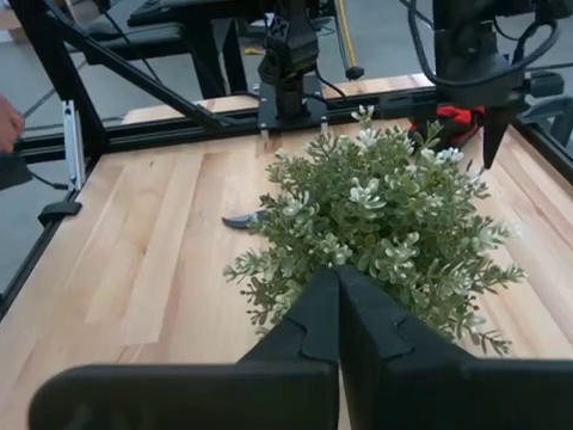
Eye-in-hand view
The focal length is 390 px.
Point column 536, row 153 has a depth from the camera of 57 centimeters.
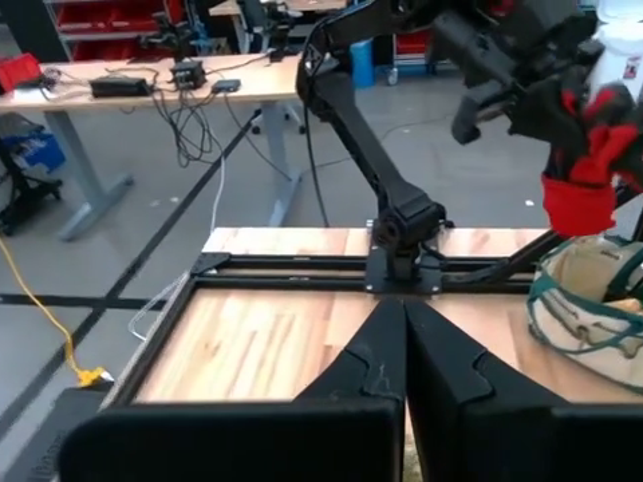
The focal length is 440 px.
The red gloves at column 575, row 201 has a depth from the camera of 39 centimeters.
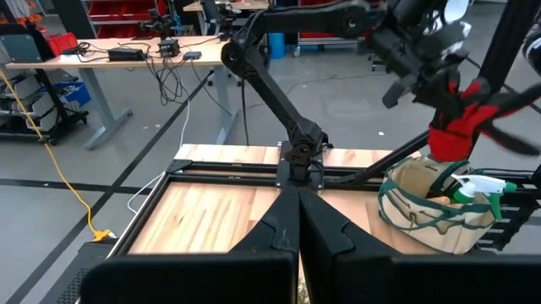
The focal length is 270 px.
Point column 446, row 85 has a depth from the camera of 43 centimeters.
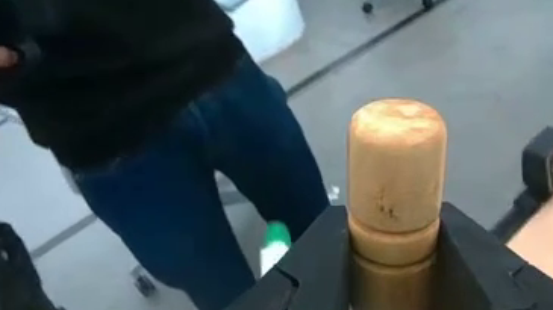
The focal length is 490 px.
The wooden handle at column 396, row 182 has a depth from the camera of 8 centimeters.
